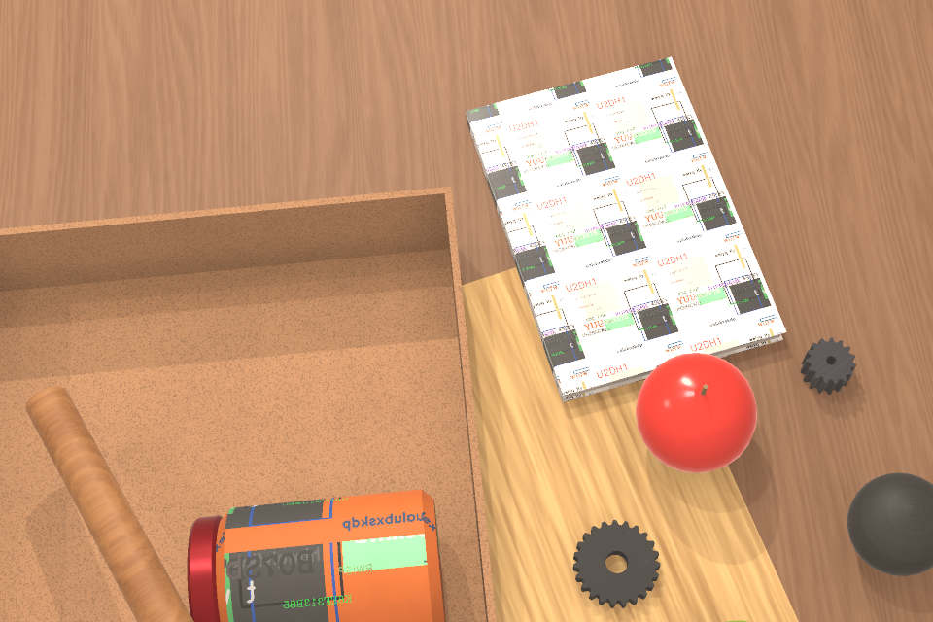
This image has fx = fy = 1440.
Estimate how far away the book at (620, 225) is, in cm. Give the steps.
Physical span ≈ 14.1 cm
Edges: (515, 262), (726, 190)
Apparent span = √((726 - 515)² + (262 - 190)²) = 223 px
Depth = focal length · physical span / apparent span = 1440 · 14.1 / 223 = 91.0 cm
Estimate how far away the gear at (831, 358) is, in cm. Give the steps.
Physical span ≈ 3.2 cm
Edges: (817, 388), (841, 340)
Apparent span = √((841 - 817)² + (388 - 340)²) = 54 px
Depth = focal length · physical span / apparent span = 1440 · 3.2 / 54 = 85.3 cm
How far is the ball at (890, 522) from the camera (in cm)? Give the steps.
Physical span ≈ 5.5 cm
Edges: (890, 473), (890, 574)
Apparent span = 574 - 473 = 101 px
Depth = focal length · physical span / apparent span = 1440 · 5.5 / 101 = 78.4 cm
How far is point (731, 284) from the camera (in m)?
0.878
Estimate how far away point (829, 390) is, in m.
0.857
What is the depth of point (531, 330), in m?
0.882
